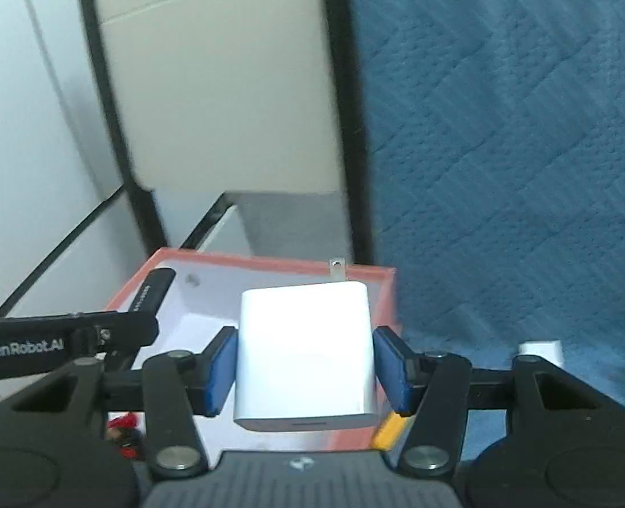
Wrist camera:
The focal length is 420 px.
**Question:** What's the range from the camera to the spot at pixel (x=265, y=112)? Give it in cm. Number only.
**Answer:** 38.9

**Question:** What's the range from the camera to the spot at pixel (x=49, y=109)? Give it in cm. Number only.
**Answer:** 55.0

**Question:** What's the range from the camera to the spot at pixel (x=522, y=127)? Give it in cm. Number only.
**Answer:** 30.2

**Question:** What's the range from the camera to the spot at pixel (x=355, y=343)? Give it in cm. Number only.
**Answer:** 12.3

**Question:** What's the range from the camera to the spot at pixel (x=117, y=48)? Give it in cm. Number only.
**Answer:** 39.6

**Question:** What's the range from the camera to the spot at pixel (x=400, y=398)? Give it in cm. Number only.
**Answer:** 9.7

